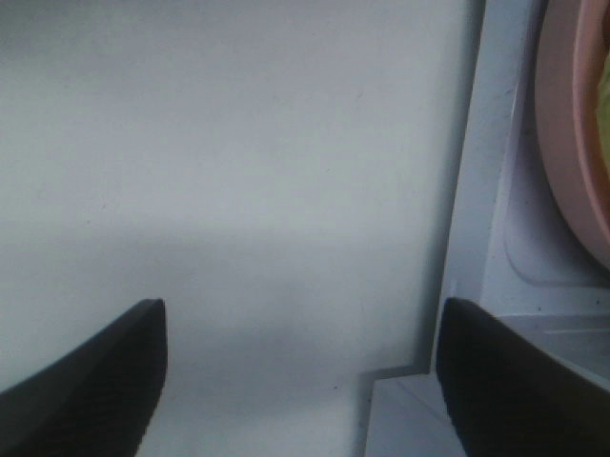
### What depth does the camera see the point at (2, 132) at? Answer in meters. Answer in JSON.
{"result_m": 0.188}

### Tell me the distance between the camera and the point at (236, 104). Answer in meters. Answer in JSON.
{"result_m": 0.221}

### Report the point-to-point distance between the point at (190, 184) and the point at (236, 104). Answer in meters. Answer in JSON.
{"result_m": 0.043}

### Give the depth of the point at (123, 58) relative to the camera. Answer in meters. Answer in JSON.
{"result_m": 0.201}

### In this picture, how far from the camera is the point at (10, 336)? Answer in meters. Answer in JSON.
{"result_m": 0.198}

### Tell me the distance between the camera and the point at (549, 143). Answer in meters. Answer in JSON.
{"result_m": 0.204}

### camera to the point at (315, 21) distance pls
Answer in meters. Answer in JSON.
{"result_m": 0.230}

